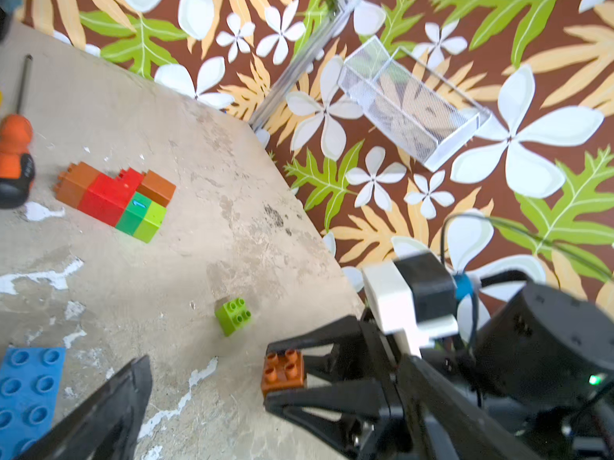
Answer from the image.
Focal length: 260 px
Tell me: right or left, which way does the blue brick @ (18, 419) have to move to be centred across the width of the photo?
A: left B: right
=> B
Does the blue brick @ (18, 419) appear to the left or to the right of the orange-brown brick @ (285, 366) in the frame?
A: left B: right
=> A
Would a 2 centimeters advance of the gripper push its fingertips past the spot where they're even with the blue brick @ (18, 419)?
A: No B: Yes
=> A
